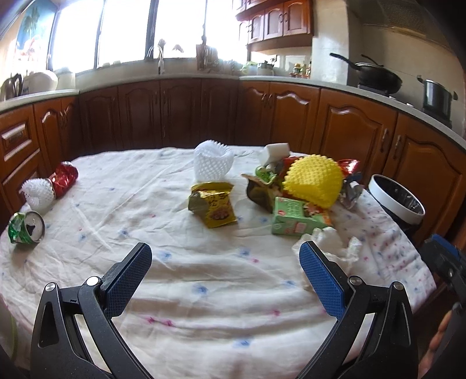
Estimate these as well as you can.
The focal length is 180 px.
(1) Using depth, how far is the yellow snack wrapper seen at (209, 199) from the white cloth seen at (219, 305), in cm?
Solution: 13.2 cm
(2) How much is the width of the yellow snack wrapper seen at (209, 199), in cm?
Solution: 6.1 cm
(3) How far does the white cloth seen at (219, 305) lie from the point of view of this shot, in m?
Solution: 0.148 m
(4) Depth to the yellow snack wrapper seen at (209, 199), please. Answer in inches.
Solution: 9.2 in
